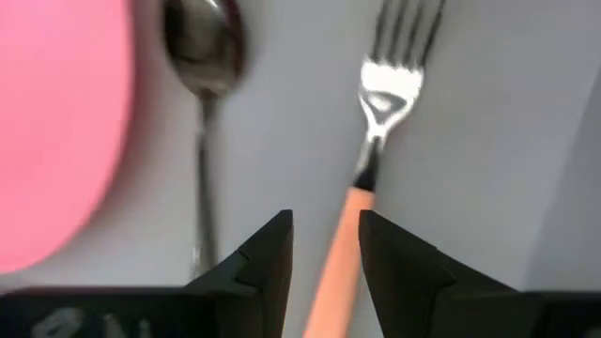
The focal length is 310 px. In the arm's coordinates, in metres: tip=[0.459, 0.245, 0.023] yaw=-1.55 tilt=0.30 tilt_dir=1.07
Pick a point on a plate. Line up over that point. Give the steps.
Plate: at (52, 122)
Going straight down, the gripper lands at: (340, 199)
Offset right in the picture ≈ -0.153 m
Offset up in the picture ≈ 0.031 m
Picture right, in the arm's axes = (cos(yaw), sin(yaw)) = (cos(-1.55), sin(-1.55)) = (0.021, -1.000)
Picture up, in the arm's axes = (-sin(yaw), cos(yaw)) = (1.000, 0.021)
Move = offset right × picture right + offset up × picture up = -0.153 × (0.021, -1.000) + 0.031 × (1.000, 0.021) = (0.028, 0.154) m
Goal = tip + move = (0.459, 0.245) + (0.028, 0.154) = (0.487, 0.399) m
Distance to move = √(0.028² + 0.154²) = 0.157 m
Lined up to begin with (within 0.02 m)? 0.157 ≥ 0.02, so no
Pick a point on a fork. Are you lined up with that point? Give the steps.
Fork: at (376, 141)
Going straight down, the gripper lands at: (340, 199)
Offset right in the picture ≈ 0.014 m
Offset up in the picture ≈ 0.026 m
Picture right, in the arm's axes = (cos(yaw), sin(yaw)) = (cos(-1.55), sin(-1.55)) = (0.021, -1.000)
Picture up, in the arm's axes = (-sin(yaw), cos(yaw)) = (1.000, 0.021)
Move = offset right × picture right + offset up × picture up = 0.014 × (0.021, -1.000) + 0.026 × (1.000, 0.021) = (0.026, -0.013) m
Goal = tip + move = (0.459, 0.245) + (0.026, -0.013) = (0.485, 0.232) m
Distance to move = √(0.026² + (-0.013)²) = 0.029 m
Lined up (within 0.02 m)? 0.029 ≥ 0.02, so no
